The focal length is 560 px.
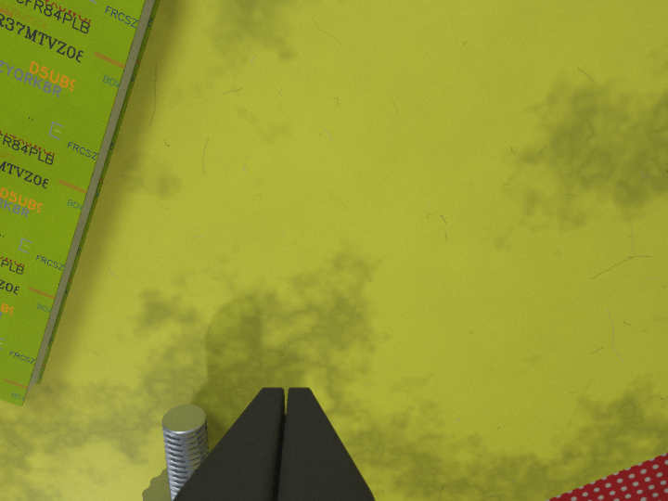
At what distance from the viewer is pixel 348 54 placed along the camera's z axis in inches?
8.32

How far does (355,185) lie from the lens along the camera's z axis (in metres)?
0.23

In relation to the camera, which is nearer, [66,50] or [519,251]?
[66,50]

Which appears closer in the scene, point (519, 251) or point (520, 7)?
point (520, 7)

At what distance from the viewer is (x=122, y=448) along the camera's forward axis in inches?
11.42

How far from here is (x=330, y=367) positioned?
0.27 metres

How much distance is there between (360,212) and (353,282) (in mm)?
33

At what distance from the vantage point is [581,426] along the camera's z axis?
0.923 ft

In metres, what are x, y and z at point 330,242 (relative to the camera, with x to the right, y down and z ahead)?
(-0.001, -0.003, 0.242)

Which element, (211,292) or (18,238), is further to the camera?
(211,292)

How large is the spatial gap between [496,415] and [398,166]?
13.8 centimetres

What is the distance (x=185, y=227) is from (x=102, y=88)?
0.07m

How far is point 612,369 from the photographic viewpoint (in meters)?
0.27

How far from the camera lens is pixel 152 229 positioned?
0.24 metres

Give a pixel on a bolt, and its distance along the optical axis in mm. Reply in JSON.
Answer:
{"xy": [179, 451], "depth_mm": 247}

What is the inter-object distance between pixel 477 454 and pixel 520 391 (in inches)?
1.69

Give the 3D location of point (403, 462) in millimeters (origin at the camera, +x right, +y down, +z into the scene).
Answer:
(36, 111, 292)

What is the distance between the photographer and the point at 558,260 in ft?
0.80
